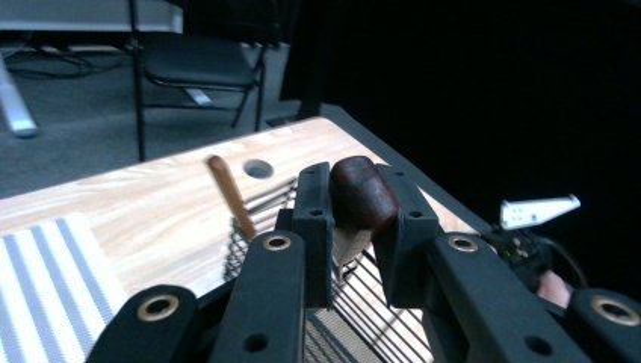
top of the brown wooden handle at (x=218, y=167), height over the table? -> Roughly 0.201 metres
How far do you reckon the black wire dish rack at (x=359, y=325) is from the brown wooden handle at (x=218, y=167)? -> Roughly 0.250 metres
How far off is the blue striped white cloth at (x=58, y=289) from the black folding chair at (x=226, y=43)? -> Roughly 1.220 metres
